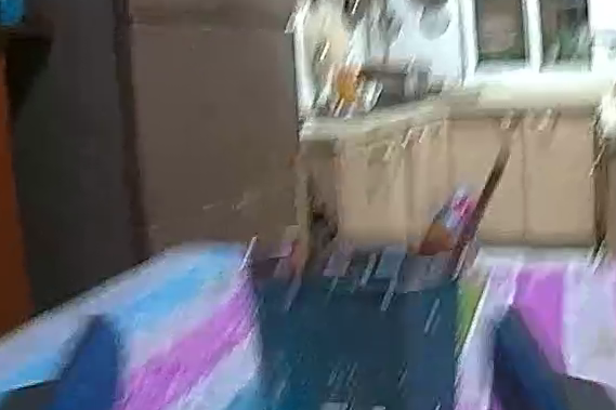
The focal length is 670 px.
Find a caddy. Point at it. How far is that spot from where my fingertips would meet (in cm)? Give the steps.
Where the fingertips would meet: pixel (312, 344), depth ≈ 12.9 cm
Caddy: pixel (356, 357), depth ≈ 42.2 cm
Forward = object depth - fingertip depth = 42.2 - 12.9 = 29.3 cm
Right of the fingertips ≈ 3.2 cm
Down from the fingertips ≈ 9.2 cm
Total distance = sqrt(forward^2 + right^2 + down^2) = sqrt(29.3^2 + 3.2^2 + 9.2^2) = 30.9 cm
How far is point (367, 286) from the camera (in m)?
0.410
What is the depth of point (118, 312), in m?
0.748
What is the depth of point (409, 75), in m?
3.235
